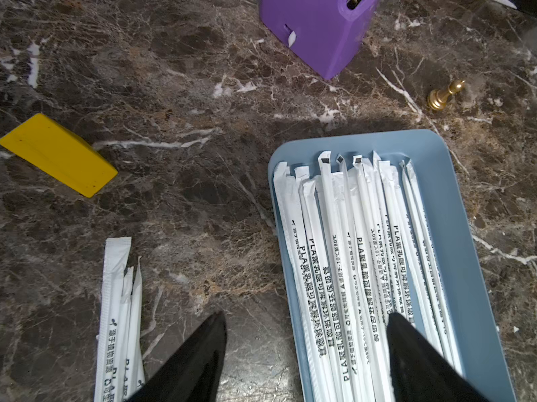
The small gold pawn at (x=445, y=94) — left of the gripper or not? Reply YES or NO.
NO

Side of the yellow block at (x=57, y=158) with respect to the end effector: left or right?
left

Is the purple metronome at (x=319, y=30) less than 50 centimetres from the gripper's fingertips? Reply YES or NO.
YES

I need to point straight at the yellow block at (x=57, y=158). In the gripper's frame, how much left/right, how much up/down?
left 17.7 centimetres / up 3.7 centimetres

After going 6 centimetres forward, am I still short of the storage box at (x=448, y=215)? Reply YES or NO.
YES

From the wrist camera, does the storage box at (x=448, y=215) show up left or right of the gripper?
right

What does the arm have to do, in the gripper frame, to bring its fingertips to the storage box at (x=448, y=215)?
right 15.4 centimetres / down 3.5 centimetres / forward 13.8 centimetres

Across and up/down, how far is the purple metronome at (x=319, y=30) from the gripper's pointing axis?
right 1.8 centimetres / up 12.2 centimetres

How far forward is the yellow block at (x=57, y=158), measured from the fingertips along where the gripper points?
9.5 centimetres

